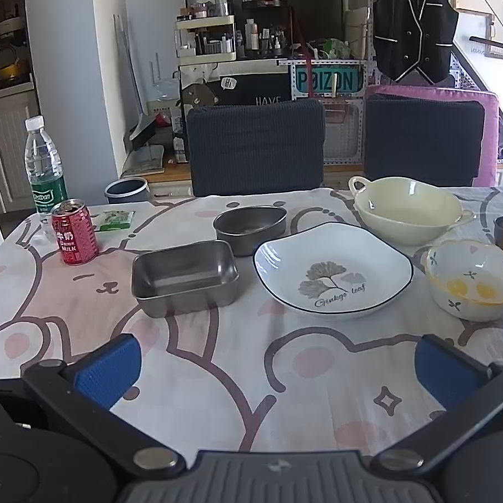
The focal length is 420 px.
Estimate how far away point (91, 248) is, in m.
0.632
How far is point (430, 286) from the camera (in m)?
0.504
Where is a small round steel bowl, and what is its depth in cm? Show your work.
Position in the image: (249, 223)
Opposite edges: (216, 235), (286, 227)
Apparent span = √((286 - 216)² + (235 - 227)²) = 70 px
Real span ≈ 10.9 cm
Depth = focal length × real span / apparent span = 420 × 10.9 / 70 = 65.4 cm
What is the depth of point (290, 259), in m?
0.597
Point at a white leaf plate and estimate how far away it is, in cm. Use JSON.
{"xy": [333, 269], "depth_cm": 58.8}
